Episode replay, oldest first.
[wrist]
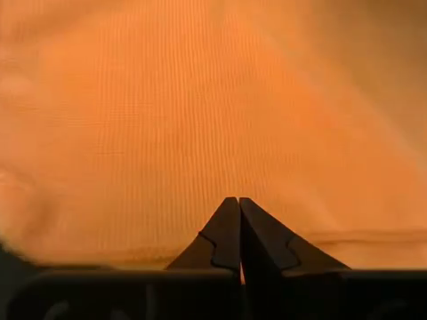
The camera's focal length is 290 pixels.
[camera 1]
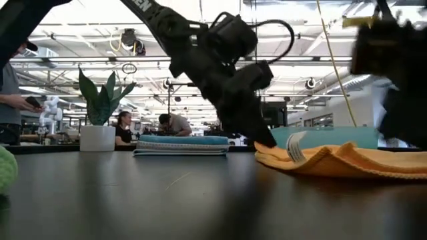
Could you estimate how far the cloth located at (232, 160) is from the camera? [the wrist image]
144 millimeters
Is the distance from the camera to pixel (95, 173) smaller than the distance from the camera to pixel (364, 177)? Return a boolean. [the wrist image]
True
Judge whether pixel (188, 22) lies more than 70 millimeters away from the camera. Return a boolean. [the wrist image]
True
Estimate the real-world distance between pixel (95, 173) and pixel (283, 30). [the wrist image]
131 millimeters
